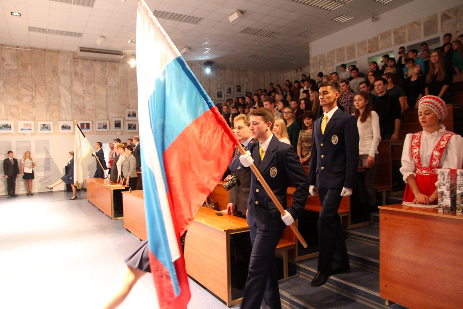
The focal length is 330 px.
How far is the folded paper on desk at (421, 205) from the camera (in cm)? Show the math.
Endpoints: (402, 203), (437, 207)
Actual size: about 29.0 cm
Apparent size = sqrt((437 - 402)^2 + (207 - 203)^2) = 35 px
Distance from the camera = focal length * actual size / apparent size = 330 * 29.0 / 35 = 273.4 cm
